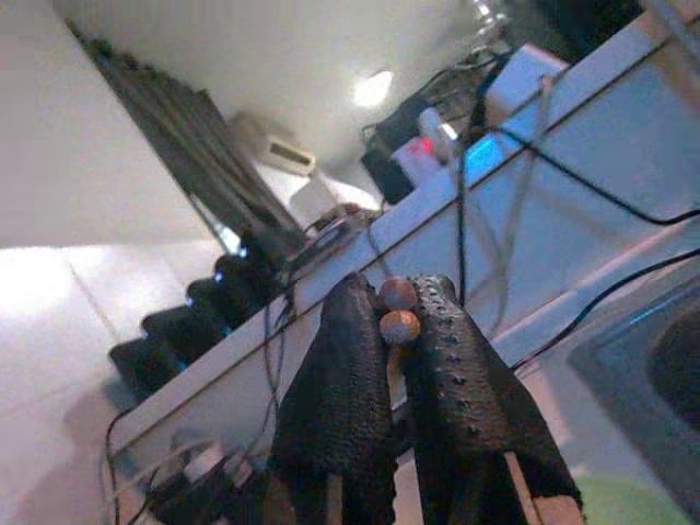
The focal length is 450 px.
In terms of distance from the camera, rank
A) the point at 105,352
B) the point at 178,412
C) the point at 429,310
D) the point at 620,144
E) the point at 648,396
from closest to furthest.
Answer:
the point at 429,310 < the point at 648,396 < the point at 620,144 < the point at 178,412 < the point at 105,352

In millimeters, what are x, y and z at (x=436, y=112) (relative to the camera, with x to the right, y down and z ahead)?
(101, -182, 524)

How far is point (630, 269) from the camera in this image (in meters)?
0.474

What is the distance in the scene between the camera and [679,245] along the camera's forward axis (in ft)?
1.493

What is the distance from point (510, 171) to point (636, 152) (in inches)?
5.03

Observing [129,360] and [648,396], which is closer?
[648,396]

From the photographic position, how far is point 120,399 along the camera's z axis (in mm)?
757

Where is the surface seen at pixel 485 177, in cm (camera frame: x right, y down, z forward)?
(14.9, -9.7, 49.2)

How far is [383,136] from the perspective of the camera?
1.955ft

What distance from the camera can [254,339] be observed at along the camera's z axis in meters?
0.598

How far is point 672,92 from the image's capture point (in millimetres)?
447

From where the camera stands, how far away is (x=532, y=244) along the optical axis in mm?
496

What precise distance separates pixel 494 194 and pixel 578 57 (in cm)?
21.6

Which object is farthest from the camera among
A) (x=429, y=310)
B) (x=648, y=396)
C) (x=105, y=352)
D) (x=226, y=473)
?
(x=105, y=352)

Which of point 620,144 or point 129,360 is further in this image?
point 129,360

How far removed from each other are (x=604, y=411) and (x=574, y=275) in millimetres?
203

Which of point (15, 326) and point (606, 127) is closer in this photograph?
point (606, 127)

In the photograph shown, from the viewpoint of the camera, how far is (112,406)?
2.420 feet

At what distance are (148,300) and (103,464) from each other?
382 millimetres

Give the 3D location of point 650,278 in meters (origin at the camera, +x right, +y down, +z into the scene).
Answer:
(0.317, 0.015, 0.465)

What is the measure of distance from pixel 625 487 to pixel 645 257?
0.299m

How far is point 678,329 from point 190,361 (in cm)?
63.0

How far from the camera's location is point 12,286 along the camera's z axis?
0.734m
